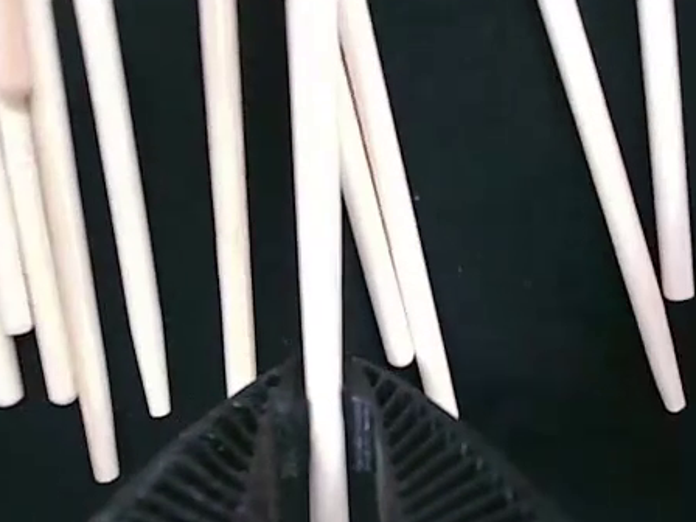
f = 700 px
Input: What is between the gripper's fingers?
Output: A pale wooden stick
Input: Estimate how far from the lens the single wooden chopstick near (314, 160) is.
Output: Roughly 0.113 m
Input: How far does the camera sit from the surface at (362, 196)?
Output: Roughly 0.129 m
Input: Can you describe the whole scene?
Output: Several pale, tapered wooden sticks, which look like chopsticks, are spread across a dark surface, running roughly from top to bottom of the view. Some are bunched together on the left, and a pair sits apart on the right. Two black ribbed gripper fingers come in from the bottom, with one stick between them.
Input: Give me the direct distance from the surface at (583, 76) to the single wooden chopstick near (314, 160).
Output: Roughly 0.050 m
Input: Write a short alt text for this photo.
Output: Pale wooden sticks lie on a dark surface in front of a black ribbed gripper.
Input: Does the surface at (204, 455) or the surface at (583, 76) sit farther from the camera?
Output: The surface at (583, 76)
